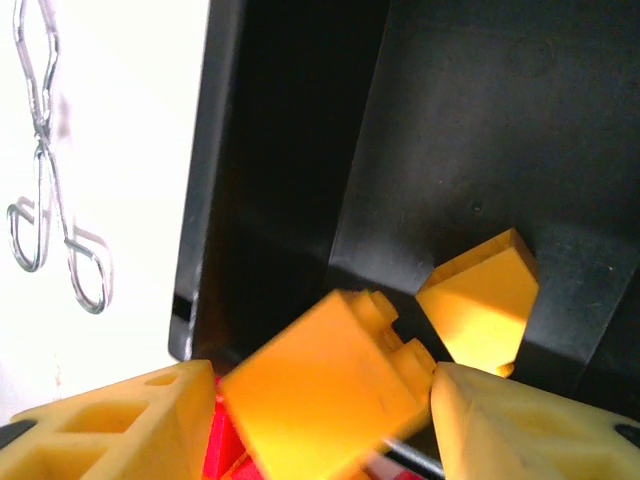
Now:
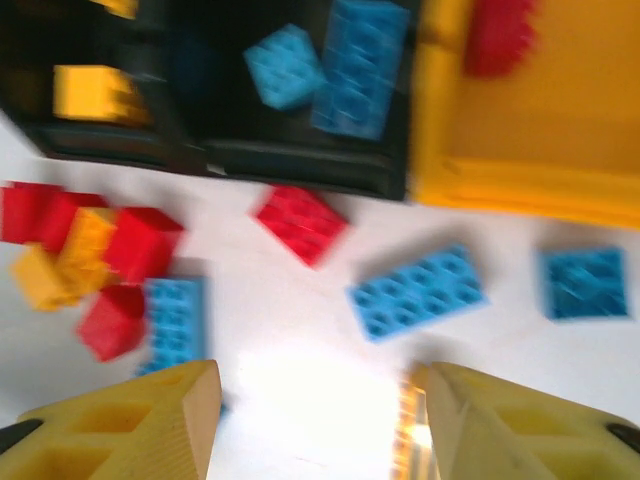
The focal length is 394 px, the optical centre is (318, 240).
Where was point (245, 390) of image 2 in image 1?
out of view
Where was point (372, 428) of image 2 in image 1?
out of view
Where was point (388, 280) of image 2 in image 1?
out of view
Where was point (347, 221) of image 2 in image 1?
out of view
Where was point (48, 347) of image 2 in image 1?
out of view
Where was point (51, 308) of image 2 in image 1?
out of view
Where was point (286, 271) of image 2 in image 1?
out of view
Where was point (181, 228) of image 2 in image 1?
out of view
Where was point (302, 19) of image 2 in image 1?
out of view
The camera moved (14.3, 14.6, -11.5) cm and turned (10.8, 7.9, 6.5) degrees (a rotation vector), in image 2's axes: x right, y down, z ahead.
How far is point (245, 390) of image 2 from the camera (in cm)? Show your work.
Same point in image 1: out of view, so can't triangulate
Depth by eye ≈ 25.5 cm
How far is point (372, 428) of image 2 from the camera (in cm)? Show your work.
Same point in image 1: out of view, so can't triangulate
Depth by eye ≈ 23.1 cm
